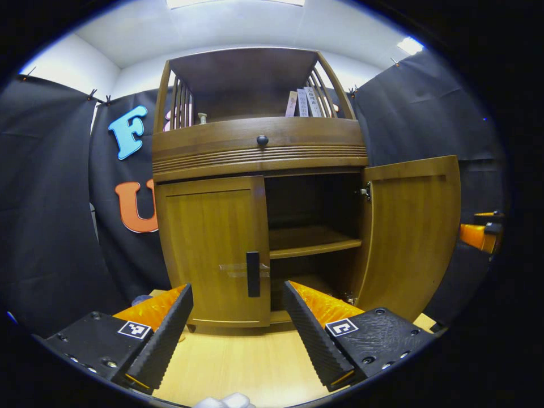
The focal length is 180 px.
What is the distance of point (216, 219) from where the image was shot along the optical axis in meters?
0.39

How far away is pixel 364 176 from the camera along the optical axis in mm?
414

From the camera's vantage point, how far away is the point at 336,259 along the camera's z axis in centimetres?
60.9

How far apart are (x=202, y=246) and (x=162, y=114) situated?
1.389 ft

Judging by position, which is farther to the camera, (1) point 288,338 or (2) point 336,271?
(2) point 336,271

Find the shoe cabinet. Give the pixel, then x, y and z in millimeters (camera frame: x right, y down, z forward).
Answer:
[260,153], at (-23, -126, 387)

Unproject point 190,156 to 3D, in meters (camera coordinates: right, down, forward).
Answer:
(-0.181, -0.125, 0.370)

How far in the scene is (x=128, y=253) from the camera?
68.4 centimetres

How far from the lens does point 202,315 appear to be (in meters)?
0.43

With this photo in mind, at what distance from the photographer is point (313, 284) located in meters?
0.67

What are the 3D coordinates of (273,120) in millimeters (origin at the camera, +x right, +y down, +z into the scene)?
(11, -225, 391)

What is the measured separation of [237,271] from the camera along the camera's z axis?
41.4 cm

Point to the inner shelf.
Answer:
(314,244)

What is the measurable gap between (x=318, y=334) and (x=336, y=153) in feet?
1.37

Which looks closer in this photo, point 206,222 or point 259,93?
point 206,222

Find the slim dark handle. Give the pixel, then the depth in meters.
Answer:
(252, 275), 0.393 meters

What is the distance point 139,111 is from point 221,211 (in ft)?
2.85

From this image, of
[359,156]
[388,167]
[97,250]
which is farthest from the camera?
[97,250]

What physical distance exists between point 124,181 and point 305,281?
3.290 feet

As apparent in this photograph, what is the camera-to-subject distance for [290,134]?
0.39m
